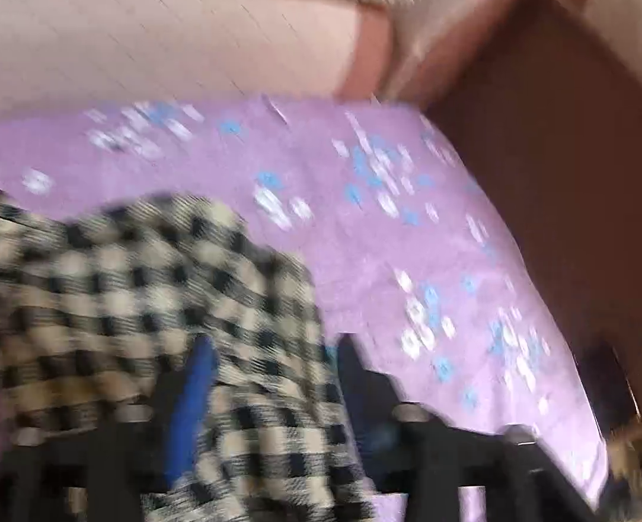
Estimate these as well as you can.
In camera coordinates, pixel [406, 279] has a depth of 38.6 centimetres.
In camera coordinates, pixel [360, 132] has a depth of 49.7 centimetres.
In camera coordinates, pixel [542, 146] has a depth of 49.5 centimetres.
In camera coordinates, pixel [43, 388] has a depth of 15.4 centimetres.
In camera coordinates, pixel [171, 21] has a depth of 31.5 centimetres.
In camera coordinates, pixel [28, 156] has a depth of 26.6 centimetres.
